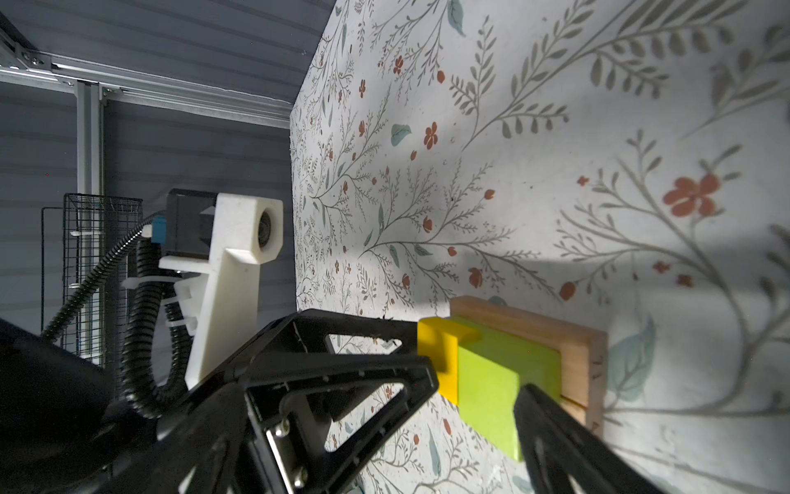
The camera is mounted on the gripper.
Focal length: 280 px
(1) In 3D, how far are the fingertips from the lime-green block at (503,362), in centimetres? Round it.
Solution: 5cm
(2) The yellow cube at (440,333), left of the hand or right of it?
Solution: Right
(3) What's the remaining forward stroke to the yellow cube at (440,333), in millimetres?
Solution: 37mm
